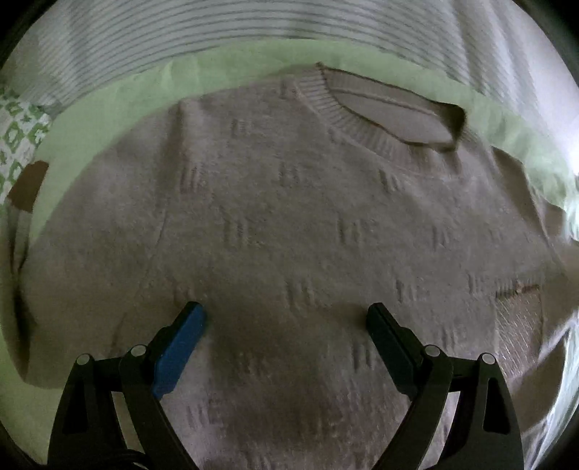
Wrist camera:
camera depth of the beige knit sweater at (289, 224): 13.1 centimetres
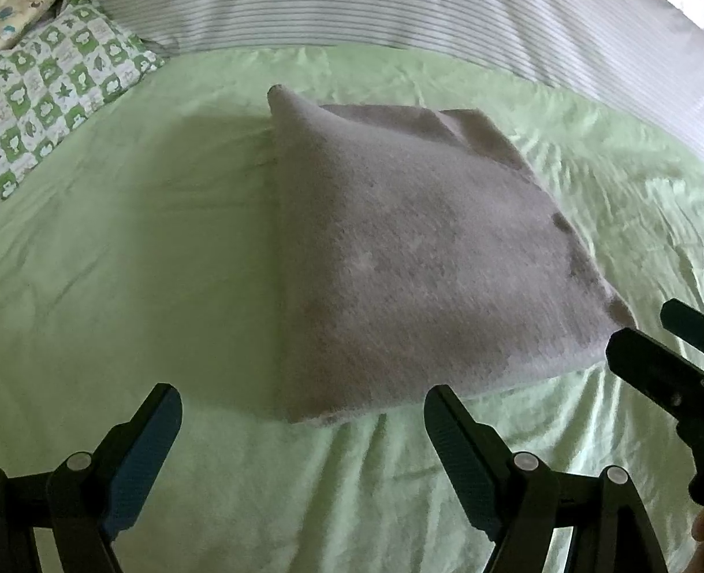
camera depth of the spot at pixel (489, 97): 43.4 centimetres
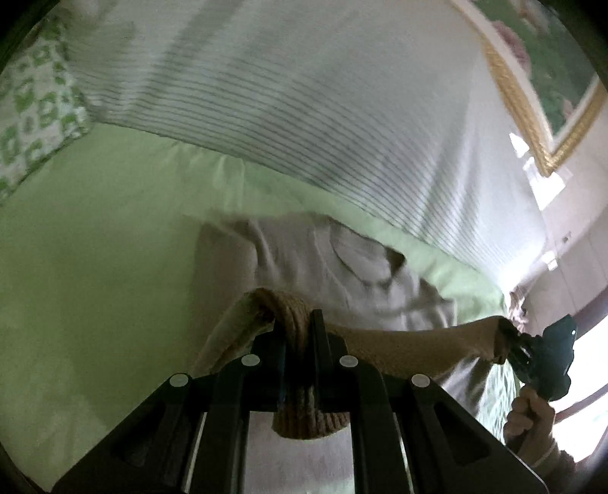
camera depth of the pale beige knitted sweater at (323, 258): 29.4 centimetres
